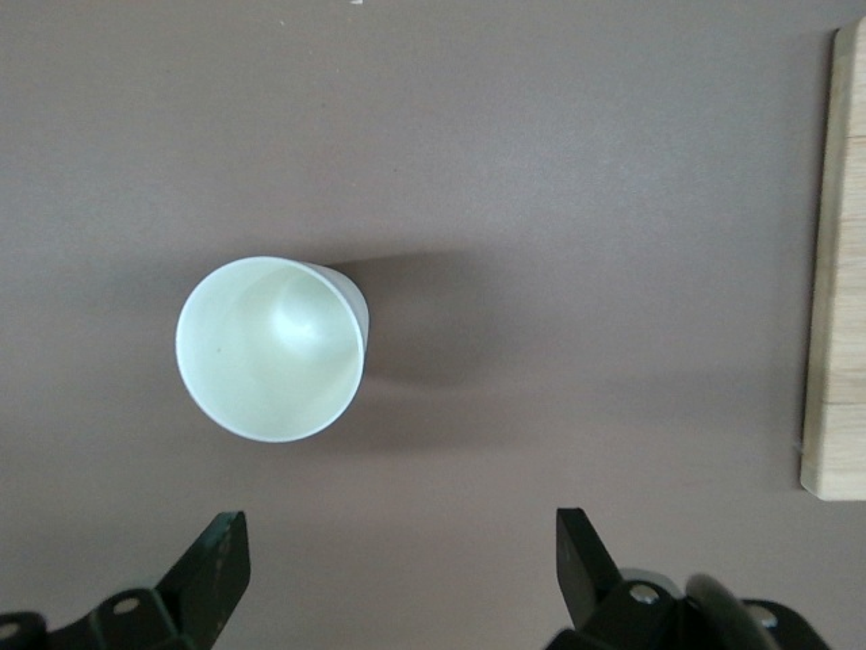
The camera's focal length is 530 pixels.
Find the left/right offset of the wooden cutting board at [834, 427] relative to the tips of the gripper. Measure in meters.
0.226 m to the right.
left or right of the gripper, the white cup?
Left.
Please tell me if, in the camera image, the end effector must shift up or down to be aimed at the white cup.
Up.
